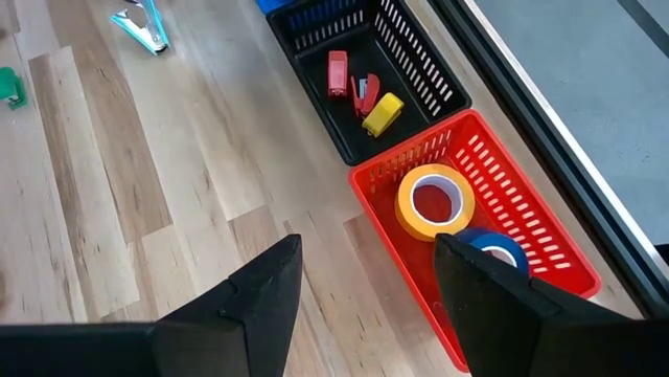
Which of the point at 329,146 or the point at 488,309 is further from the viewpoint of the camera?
the point at 329,146

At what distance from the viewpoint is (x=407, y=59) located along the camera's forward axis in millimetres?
314

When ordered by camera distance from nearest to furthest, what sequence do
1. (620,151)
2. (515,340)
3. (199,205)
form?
1. (515,340)
2. (199,205)
3. (620,151)

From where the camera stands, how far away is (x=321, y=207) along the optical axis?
0.300m

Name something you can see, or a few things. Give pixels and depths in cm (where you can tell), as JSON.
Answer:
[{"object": "red basket", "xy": [544, 226], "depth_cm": 24.2}, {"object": "black basket", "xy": [424, 63], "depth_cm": 29.5}, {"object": "blue tape", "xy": [491, 251]}, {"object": "yellow tape", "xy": [434, 201], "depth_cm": 29.6}]

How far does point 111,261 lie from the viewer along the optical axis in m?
0.290

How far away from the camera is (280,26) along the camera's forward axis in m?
0.299

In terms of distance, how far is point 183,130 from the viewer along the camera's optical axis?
32.4 centimetres

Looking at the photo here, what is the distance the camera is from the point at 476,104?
1.067 feet

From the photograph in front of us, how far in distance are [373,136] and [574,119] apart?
1.267 meters

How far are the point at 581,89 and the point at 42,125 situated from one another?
1579 mm

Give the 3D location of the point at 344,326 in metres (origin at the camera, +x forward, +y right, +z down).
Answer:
(0.272, 0.004, 0.111)

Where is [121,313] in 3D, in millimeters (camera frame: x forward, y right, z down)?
(277, -180, 104)

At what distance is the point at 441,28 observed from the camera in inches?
13.75

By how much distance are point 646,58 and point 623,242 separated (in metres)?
1.536

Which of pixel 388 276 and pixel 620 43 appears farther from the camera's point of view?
pixel 620 43

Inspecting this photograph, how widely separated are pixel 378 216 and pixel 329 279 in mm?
67

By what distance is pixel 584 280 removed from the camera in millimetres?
226
